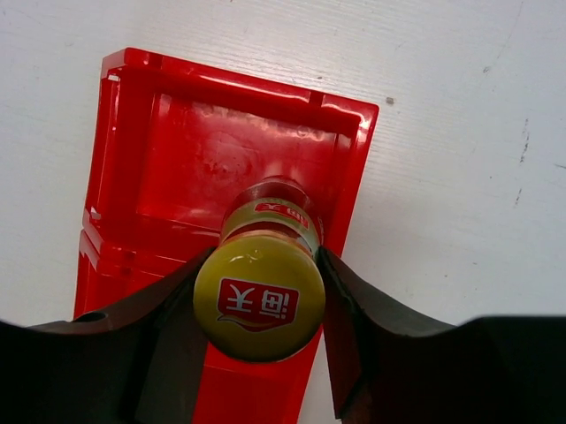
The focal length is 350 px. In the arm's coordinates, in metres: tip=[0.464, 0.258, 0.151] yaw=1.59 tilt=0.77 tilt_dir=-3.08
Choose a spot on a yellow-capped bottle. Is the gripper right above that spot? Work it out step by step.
Yellow-capped bottle: at (258, 300)
Going straight down, the gripper lands at: (268, 255)
Error right in the picture ≈ 0.002 m
Error up in the picture ≈ 0.000 m
Picture right, in the arm's axes = (cos(yaw), sin(yaw)) = (cos(1.59), sin(1.59)) = (-0.019, 1.000)
Picture up, in the arm's axes = (-sin(yaw), cos(yaw)) = (-1.000, -0.019)
Move = error right × picture right + error up × picture up = 0.002 × (-0.019, 1.000) + 0.000 × (-1.000, -0.019) = (0.000, 0.002) m
Target = tip + move = (0.464, 0.258) + (0.000, 0.002) = (0.464, 0.260) m
Length of the move = √(0.000² + 0.002²) = 0.002 m
Lined up (within 0.02 m)? 0.002 < 0.02, so yes
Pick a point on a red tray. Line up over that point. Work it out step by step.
Red tray: at (191, 132)
Going straight down, the gripper lands at: (268, 255)
Error right in the picture ≈ -0.069 m
Error up in the picture ≈ 0.066 m
Picture right, in the arm's axes = (cos(yaw), sin(yaw)) = (cos(1.59), sin(1.59)) = (-0.019, 1.000)
Picture up, in the arm's axes = (-sin(yaw), cos(yaw)) = (-1.000, -0.019)
Move = error right × picture right + error up × picture up = -0.069 × (-0.019, 1.000) + 0.066 × (-1.000, -0.019) = (-0.065, -0.070) m
Target = tip + move = (0.464, 0.258) + (-0.065, -0.070) = (0.399, 0.188) m
Length of the move = √((-0.065)² + (-0.070)²) = 0.096 m
Lined up already (within 0.02 m)? 0.096 ≥ 0.02, so no
